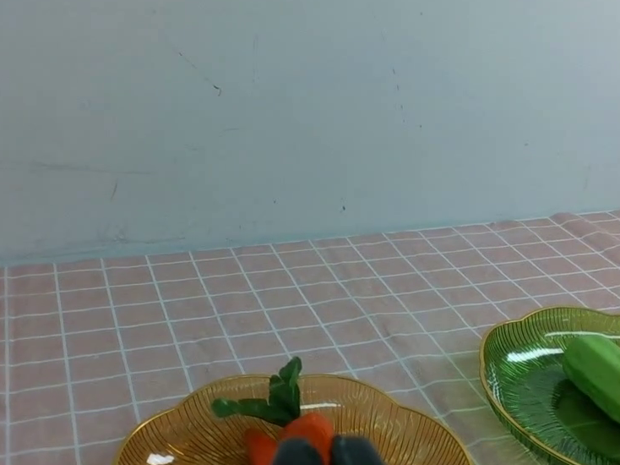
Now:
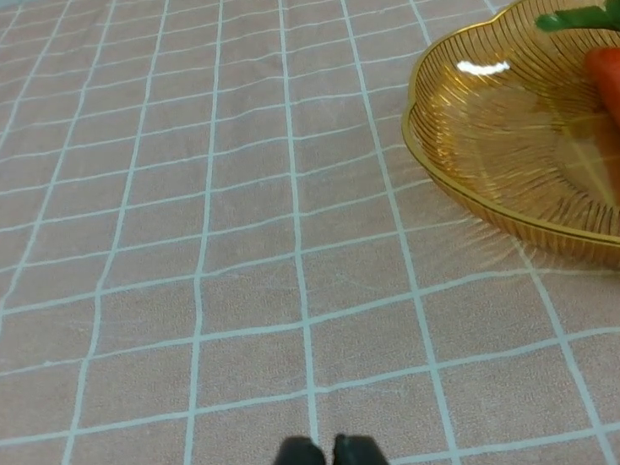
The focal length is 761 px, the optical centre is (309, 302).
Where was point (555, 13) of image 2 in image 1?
[225, 399]
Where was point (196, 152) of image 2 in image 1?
out of view
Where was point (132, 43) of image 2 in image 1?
out of view
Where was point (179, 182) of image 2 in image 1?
out of view
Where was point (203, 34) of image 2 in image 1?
out of view
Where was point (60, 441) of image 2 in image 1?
out of view
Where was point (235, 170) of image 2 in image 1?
out of view
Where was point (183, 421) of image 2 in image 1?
out of view
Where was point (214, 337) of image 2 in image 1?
out of view
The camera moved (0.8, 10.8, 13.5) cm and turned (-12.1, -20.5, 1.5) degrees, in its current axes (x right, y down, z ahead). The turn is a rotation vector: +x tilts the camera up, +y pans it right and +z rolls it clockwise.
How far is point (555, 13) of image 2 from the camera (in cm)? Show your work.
Match in image 1: (225, 399)
Lens distortion: small
Without the rotation = (225, 399) rotated by (12.1, 20.5, -1.5) degrees = (503, 235)
Disparity in y = 235 − 13 = 222 px
Pixels from centre = 235 − 302 = -67 px
Depth = (focal length × move down − pixels from centre × move ahead) ÷ disparity = (761 × 10.8 − (-67) × 13.5) ÷ 222 = (8218.8 − (-904.5)) ÷ 222 = 9123.3 ÷ 222 = 41.1 cm
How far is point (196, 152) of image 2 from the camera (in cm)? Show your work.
Match in image 1: out of view, so can't triangulate
Estimated depth ≈ 43.5 cm
